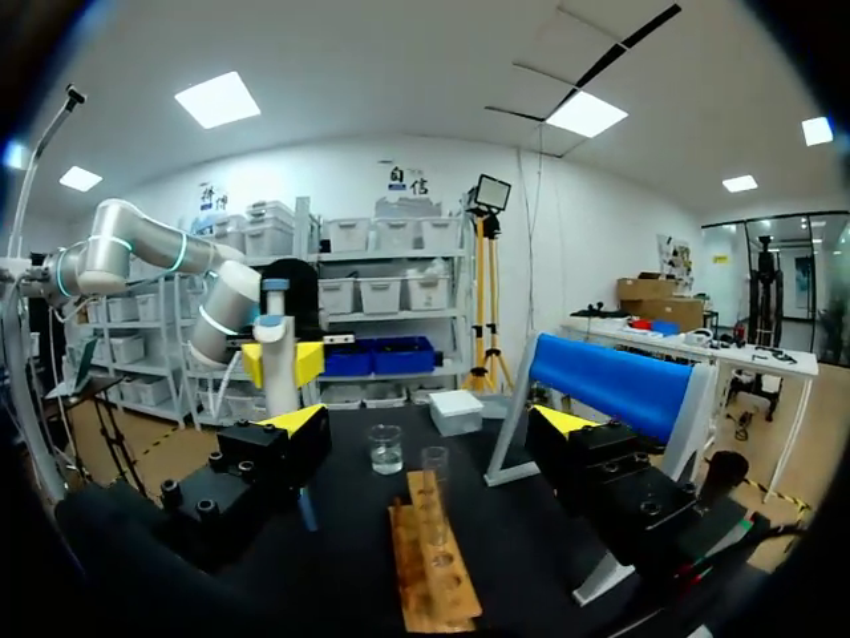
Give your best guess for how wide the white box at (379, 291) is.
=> Probably around 251 millimetres.
